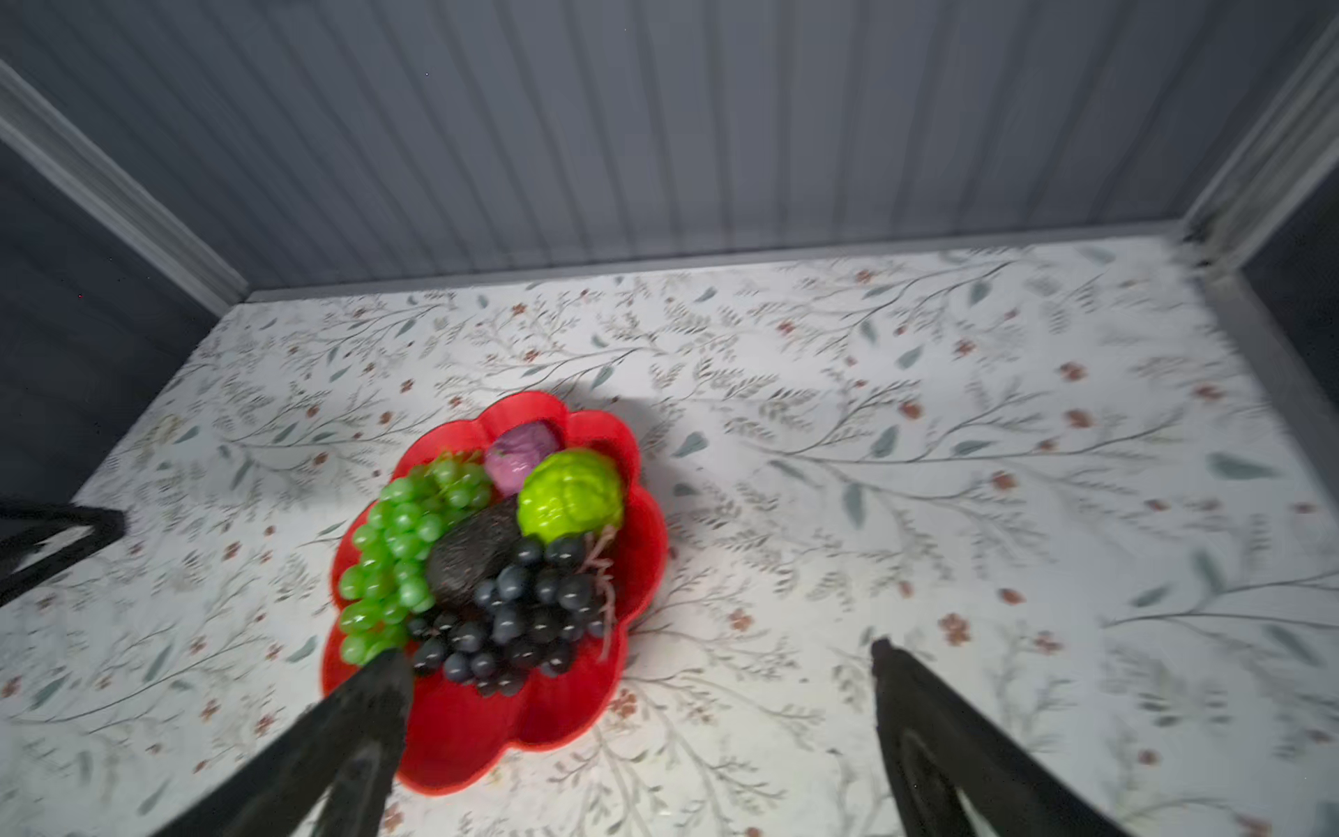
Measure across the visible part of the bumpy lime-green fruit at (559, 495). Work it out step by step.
Physical size ≈ 7.0 cm
Endpoints: (519, 504), (621, 482)
Size in pixels = √((621 - 519)² + (504 - 482)²) = 104 px
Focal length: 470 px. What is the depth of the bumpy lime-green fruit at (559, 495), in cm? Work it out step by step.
Depth = focal length · physical size / size in pixels = 470 · 7.0 / 104 = 31.6 cm
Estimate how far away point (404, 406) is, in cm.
50.1
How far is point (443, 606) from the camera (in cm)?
33.2
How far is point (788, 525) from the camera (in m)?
0.341
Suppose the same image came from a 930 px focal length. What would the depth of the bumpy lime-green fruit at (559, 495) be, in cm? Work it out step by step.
Depth = focal length · physical size / size in pixels = 930 · 7.0 / 104 = 62.6 cm
